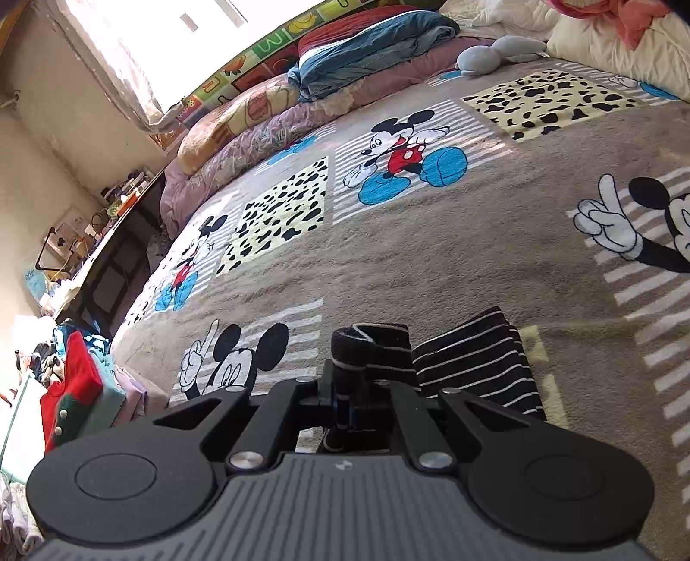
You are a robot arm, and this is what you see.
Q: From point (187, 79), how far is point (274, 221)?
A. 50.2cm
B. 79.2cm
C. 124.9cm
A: C
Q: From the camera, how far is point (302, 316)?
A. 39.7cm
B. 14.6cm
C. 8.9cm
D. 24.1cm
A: A
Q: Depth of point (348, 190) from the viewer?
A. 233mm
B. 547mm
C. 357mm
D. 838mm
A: B
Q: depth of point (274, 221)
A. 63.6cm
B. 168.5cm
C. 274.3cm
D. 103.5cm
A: A
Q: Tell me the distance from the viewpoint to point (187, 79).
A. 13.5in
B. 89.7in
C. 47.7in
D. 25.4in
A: C
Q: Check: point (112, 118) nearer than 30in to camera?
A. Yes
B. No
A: B
